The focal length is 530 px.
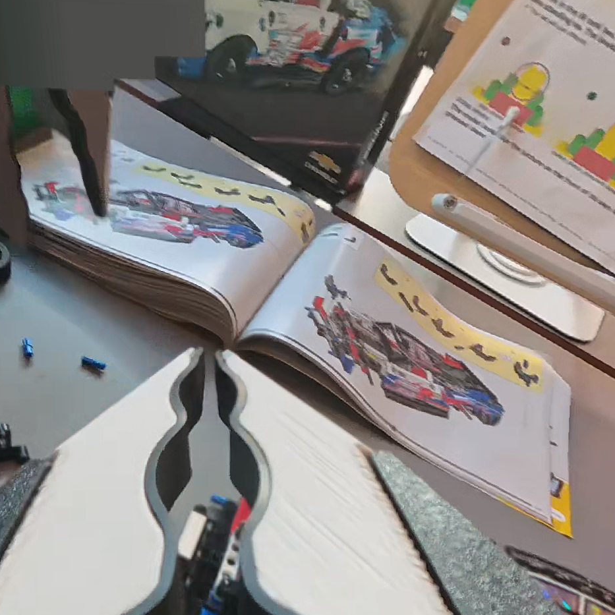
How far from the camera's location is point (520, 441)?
42.9 cm

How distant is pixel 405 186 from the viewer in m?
0.561

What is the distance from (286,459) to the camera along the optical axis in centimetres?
9.3

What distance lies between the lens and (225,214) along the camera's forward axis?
45.9cm

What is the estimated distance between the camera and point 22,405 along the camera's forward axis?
0.278m

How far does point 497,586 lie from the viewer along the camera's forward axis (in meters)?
0.073

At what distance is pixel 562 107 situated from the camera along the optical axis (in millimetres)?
543

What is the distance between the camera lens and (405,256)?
23.99 inches
